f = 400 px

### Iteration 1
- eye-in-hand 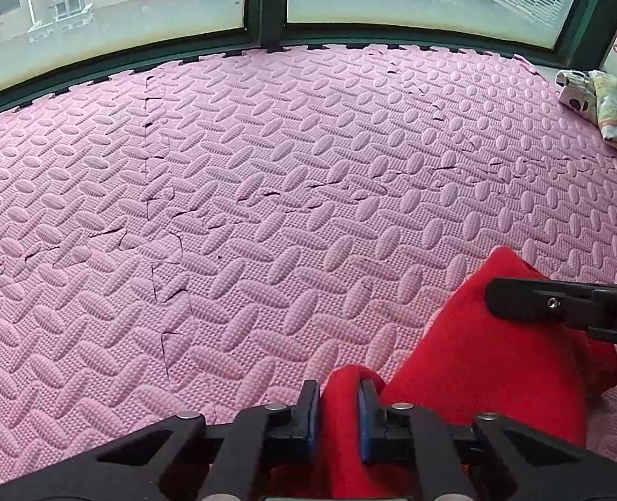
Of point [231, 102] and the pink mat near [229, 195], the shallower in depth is the pink mat near [229, 195].
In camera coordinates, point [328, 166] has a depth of 32.4 centimeters.
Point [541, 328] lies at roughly 15.9 centimeters from the camera.
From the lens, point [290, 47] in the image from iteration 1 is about 48.8 centimeters away.
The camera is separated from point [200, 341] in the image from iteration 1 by 22.0 centimeters.

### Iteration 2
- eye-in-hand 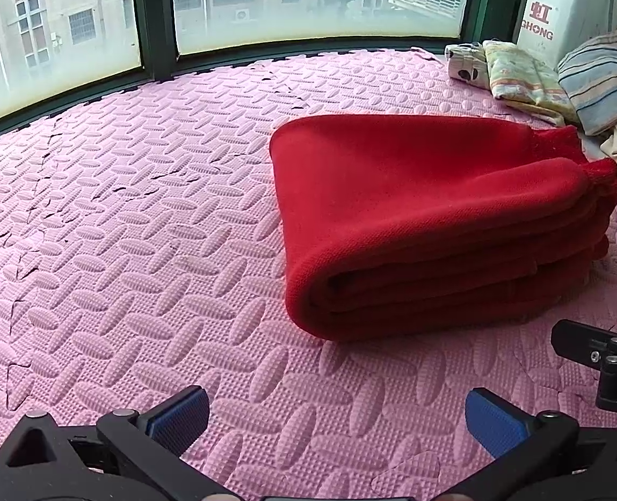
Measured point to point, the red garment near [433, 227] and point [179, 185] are 21.7 centimeters apart.
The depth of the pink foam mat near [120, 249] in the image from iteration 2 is 26.1 centimeters.
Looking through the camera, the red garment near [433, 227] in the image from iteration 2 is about 18.0 centimeters away.
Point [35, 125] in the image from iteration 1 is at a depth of 35.9 centimeters.
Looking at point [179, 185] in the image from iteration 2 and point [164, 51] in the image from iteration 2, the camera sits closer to point [179, 185] in the image from iteration 2.
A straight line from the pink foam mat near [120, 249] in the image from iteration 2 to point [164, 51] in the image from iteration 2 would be 38.8 centimeters long.
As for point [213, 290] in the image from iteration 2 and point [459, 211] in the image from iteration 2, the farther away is point [213, 290] in the image from iteration 2.
